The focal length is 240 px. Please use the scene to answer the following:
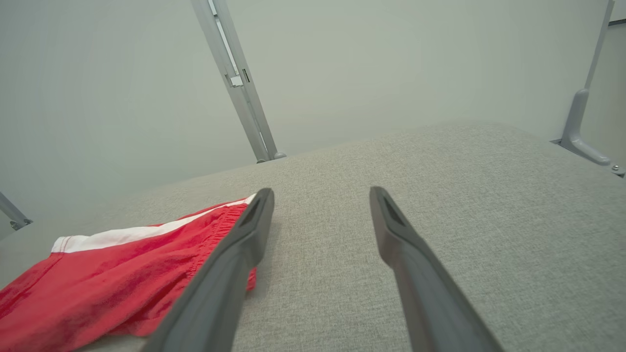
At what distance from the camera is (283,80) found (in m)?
0.667

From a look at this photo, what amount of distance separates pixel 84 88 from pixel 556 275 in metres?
1.006

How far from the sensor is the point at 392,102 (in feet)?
2.288

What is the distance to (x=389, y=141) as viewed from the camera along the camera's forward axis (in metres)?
0.413

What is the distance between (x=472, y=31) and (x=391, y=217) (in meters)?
0.750

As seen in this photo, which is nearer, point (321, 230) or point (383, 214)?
point (383, 214)

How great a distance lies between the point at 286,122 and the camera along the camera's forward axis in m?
0.730

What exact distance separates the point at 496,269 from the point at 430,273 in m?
0.168

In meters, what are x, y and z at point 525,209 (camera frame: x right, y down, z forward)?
(0.203, 0.032, 0.225)

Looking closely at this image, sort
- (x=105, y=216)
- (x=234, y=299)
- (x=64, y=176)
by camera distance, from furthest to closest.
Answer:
1. (x=64, y=176)
2. (x=105, y=216)
3. (x=234, y=299)

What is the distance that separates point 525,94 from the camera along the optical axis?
68.7 centimetres

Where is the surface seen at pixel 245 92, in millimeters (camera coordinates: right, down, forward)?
(-192, -237, 681)

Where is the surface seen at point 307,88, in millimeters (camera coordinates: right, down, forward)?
(-15, -246, 676)

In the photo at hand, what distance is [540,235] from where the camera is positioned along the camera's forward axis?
0.199 m

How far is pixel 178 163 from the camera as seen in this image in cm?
77.6

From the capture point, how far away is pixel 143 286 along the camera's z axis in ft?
0.659

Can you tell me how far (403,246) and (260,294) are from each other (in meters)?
0.172

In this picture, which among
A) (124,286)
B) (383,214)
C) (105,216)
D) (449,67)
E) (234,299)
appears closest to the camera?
(234,299)

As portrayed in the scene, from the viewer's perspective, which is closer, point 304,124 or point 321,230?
point 321,230

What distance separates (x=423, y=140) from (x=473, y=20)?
460 mm

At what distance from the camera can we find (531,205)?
22.7cm

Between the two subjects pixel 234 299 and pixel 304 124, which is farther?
pixel 304 124

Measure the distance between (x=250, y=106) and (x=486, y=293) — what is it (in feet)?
2.220
